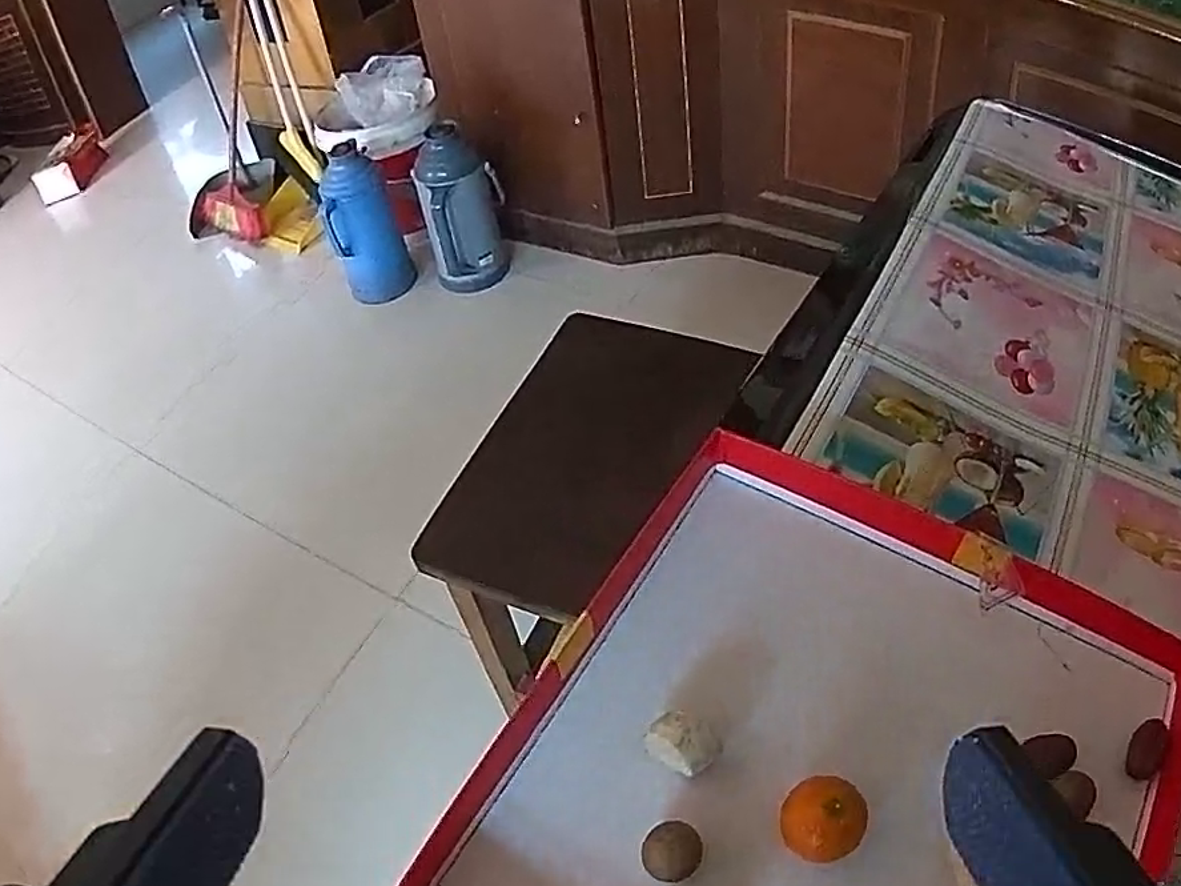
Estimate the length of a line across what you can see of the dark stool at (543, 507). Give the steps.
Real size ≈ 37.4 cm
Opposite edges: (462, 620), (670, 332)
Apparent size = √((670 - 462)² + (620 - 332)²) = 355 px
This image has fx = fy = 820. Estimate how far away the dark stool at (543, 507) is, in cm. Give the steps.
Distance = focal length · real size / apparent size = 820 · 37.4 / 355 = 86.4 cm
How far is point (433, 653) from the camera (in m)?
1.22
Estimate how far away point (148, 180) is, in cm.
235.8
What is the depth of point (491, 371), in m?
1.57
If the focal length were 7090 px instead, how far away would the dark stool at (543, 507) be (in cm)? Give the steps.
Distance = focal length · real size / apparent size = 7090 · 37.4 / 355 = 746.9 cm
